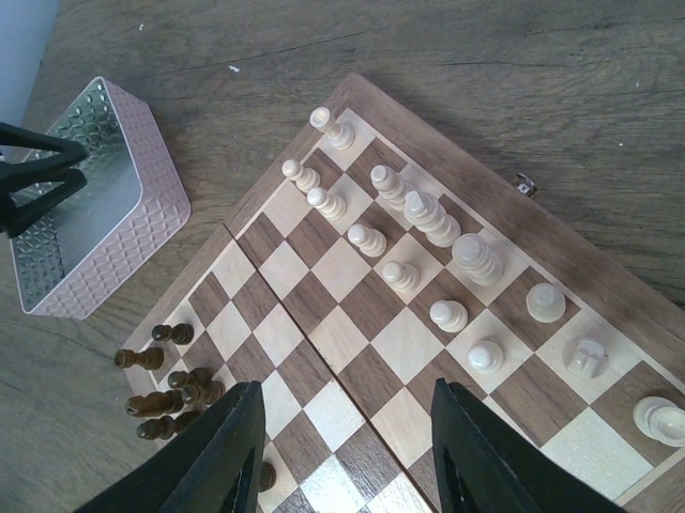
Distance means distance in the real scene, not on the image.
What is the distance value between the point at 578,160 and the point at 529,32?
93mm

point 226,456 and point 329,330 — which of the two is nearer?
point 226,456

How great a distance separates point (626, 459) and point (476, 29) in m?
0.261

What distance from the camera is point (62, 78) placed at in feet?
1.765

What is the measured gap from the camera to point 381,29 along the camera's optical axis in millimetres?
314

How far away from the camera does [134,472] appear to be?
0.056 metres

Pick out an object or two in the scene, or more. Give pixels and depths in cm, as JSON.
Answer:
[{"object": "board", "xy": [353, 268], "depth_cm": 25.3}]

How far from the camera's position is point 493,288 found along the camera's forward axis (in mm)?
213

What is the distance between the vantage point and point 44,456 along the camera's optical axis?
0.389 m

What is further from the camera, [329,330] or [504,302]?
[329,330]

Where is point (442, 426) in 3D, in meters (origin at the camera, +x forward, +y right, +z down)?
(0.086, 0.021, 0.035)

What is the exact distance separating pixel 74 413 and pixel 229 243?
9.50 inches

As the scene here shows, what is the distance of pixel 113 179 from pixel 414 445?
0.389 meters

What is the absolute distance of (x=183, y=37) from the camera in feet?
1.417

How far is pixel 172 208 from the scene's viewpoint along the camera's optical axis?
0.351 m

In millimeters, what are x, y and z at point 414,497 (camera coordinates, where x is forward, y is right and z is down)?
(208, 37, 122)

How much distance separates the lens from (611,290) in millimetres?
189
